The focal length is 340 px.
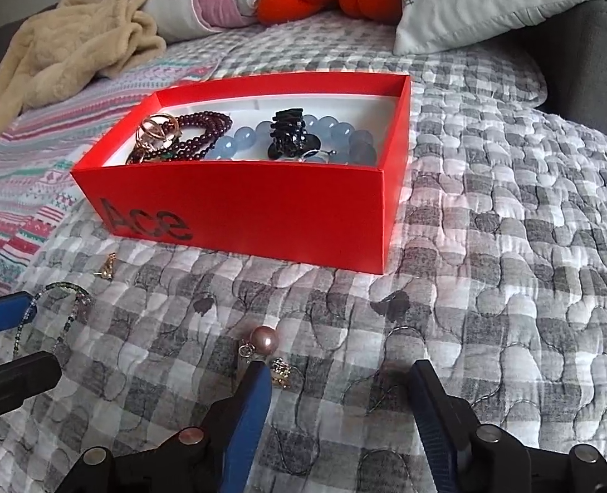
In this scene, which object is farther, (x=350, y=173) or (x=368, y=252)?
(x=368, y=252)

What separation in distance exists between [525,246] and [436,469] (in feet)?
0.405

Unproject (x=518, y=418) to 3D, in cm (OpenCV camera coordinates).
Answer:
(7.8, 6.2, 9.5)

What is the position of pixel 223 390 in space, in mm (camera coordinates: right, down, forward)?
(-34, 57, 126)

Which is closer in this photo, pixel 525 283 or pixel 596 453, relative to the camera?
pixel 596 453

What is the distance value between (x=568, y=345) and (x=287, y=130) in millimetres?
156

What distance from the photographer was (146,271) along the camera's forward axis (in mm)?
179

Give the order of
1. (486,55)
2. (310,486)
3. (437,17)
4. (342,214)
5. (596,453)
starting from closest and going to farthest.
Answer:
1. (596,453)
2. (310,486)
3. (342,214)
4. (437,17)
5. (486,55)

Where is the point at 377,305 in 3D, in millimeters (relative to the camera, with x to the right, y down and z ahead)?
(31, 25, 140)

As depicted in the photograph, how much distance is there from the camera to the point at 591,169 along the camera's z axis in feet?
0.575

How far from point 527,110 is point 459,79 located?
0.342 ft

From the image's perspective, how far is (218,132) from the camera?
0.594 feet

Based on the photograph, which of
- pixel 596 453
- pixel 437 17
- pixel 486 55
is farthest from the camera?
pixel 486 55

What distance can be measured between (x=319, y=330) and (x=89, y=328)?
0.128 m

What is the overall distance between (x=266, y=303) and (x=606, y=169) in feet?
0.829

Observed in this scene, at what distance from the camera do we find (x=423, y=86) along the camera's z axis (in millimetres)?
286

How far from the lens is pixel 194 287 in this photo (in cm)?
16.5

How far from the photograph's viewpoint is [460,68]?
33.0cm

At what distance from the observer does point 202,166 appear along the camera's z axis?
133mm

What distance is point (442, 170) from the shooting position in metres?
0.194

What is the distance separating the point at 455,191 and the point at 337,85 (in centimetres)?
9.1

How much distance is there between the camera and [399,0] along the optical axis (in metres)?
0.440

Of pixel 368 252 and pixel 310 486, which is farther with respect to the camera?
pixel 368 252
